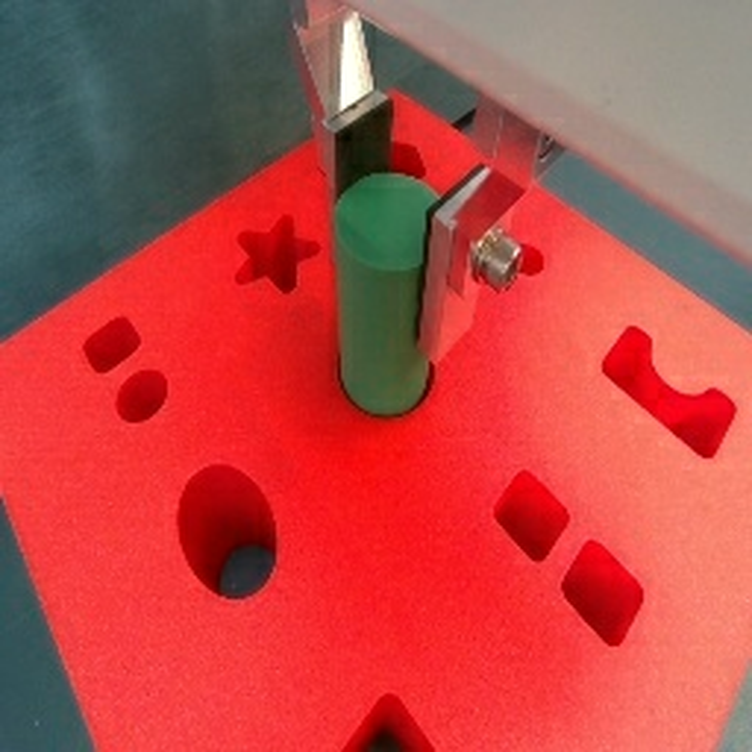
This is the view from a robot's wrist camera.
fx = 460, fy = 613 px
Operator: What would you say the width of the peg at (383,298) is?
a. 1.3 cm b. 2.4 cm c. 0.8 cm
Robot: b
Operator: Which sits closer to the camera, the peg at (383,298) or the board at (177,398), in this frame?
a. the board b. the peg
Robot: b
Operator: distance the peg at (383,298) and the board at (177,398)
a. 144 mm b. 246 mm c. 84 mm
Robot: c
